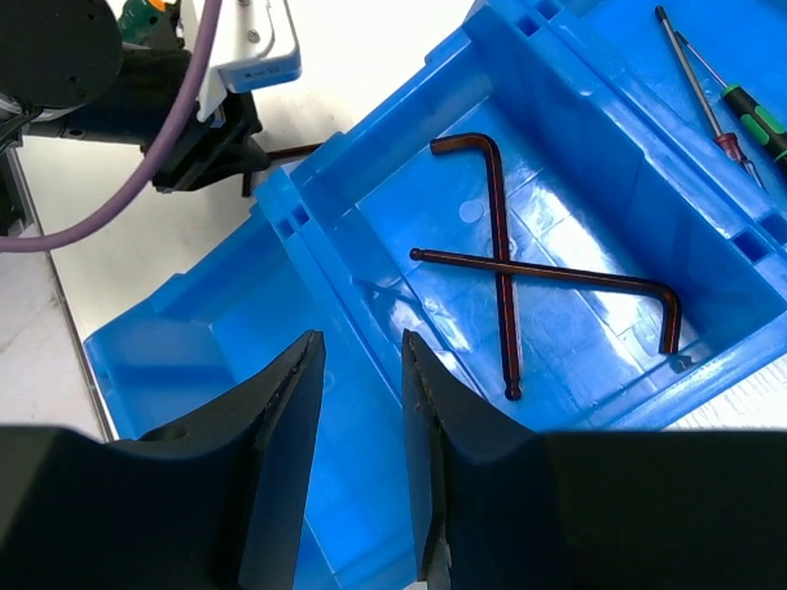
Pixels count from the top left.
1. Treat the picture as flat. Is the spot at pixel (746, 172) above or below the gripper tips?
above
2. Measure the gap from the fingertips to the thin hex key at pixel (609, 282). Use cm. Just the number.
20.1
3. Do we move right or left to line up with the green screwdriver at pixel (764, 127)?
right
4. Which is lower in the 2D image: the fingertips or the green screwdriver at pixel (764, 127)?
the fingertips
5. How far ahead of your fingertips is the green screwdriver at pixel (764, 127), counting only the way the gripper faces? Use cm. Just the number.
15.9
